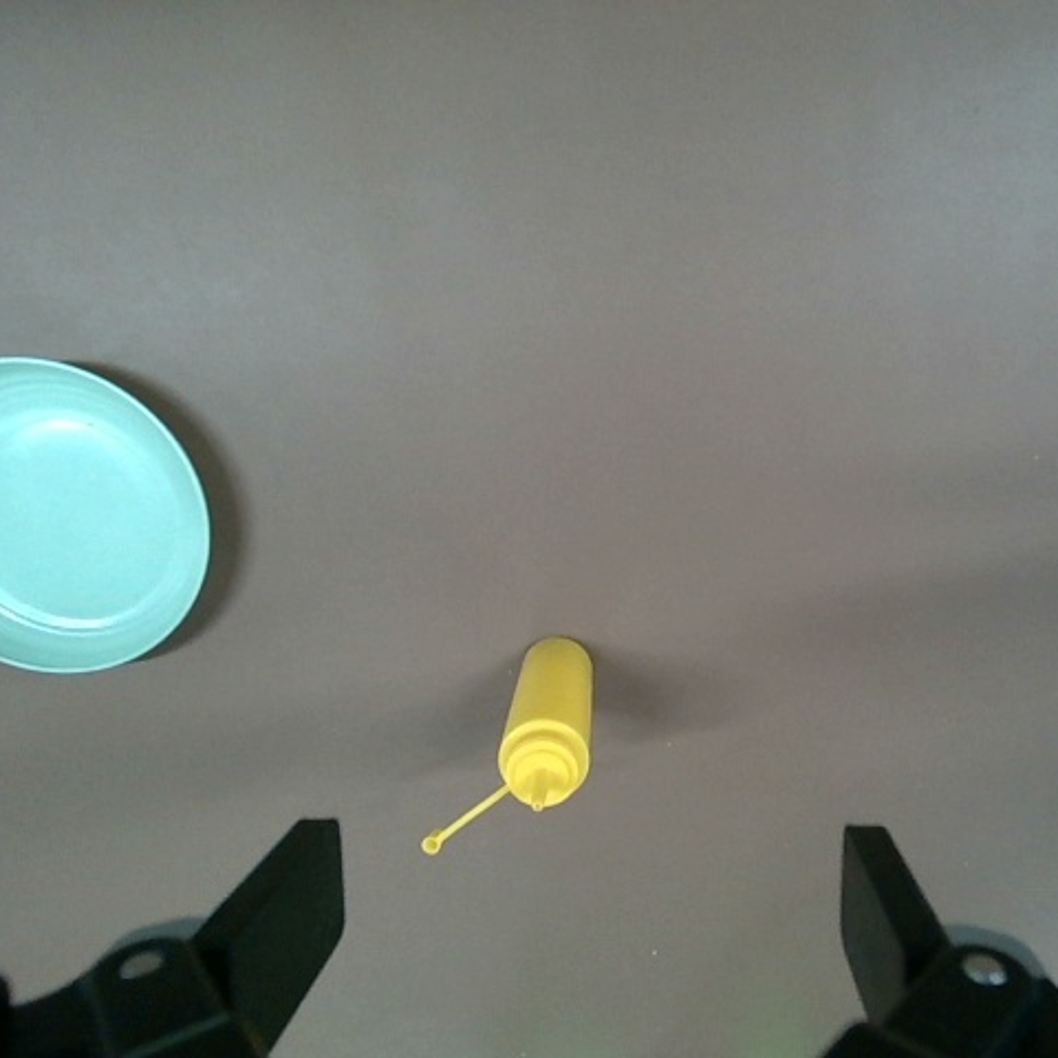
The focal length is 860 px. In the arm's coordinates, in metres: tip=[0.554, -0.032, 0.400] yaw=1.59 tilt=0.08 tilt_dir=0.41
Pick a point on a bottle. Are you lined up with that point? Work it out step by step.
Bottle: pixel (545, 721)
Spot straight below the gripper: (613, 507)
Error right in the image ~ -0.037 m
Error up in the image ~ -0.093 m
Image right, in the arm's axes = (cos(yaw), sin(yaw)) = (cos(1.59), sin(1.59)) = (-0.019, 1.000)
Image up, in the arm's axes = (-sin(yaw), cos(yaw)) = (-1.000, -0.019)
Move = error right * image right + error up * image up = -0.037 * (-0.019, 1.000) + (-0.093) * (-1.000, -0.019) = (0.094, -0.035) m
New position = tip + move = (0.554, -0.032) + (0.094, -0.035) = (0.648, -0.067) m
Length of the move = sqrt(0.094**2 + (-0.035)**2) = 0.100 m
Lined up (within 0.02 m)? 0.100 >= 0.02, so no
